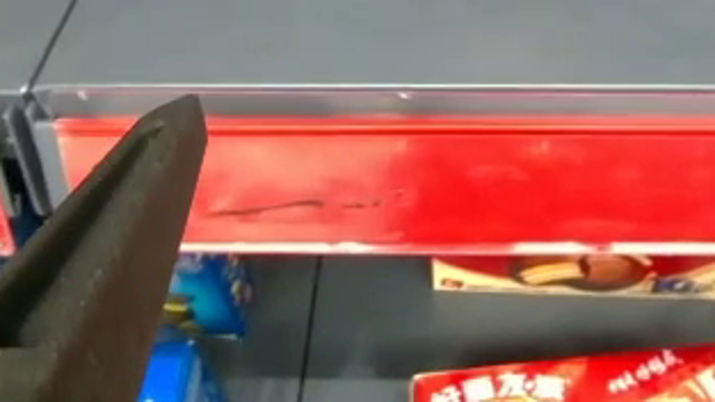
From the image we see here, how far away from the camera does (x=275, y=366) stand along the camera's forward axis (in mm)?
606

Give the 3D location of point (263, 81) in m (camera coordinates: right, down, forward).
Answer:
(-0.026, -0.034, 0.213)

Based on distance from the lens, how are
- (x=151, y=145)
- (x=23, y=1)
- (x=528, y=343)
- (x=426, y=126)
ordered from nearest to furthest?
(x=151, y=145) → (x=426, y=126) → (x=23, y=1) → (x=528, y=343)

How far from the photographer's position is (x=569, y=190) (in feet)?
0.68

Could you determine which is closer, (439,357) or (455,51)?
(455,51)

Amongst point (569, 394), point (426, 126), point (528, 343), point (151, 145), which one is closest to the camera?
point (151, 145)

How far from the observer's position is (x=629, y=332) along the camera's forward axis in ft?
1.92

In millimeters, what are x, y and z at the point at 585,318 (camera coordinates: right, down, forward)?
(185, 95, 594)

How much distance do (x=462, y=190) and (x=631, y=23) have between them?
7.3cm

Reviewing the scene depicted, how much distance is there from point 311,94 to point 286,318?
43.9cm

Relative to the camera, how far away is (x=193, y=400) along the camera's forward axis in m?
0.50

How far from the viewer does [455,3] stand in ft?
0.74

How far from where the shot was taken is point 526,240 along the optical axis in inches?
8.53

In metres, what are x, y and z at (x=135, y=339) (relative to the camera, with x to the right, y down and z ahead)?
(-0.027, 0.017, 0.098)

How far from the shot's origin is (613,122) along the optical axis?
19.6 cm

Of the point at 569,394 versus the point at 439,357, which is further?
the point at 439,357

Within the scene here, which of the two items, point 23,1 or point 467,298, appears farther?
point 467,298

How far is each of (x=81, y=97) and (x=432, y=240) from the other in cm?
10.9

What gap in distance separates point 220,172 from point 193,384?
31.1 cm

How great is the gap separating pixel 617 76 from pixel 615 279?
42.7cm

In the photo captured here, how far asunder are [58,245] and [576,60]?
0.517 ft

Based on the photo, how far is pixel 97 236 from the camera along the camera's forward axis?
9.4 cm

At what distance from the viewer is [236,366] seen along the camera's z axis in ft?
2.00
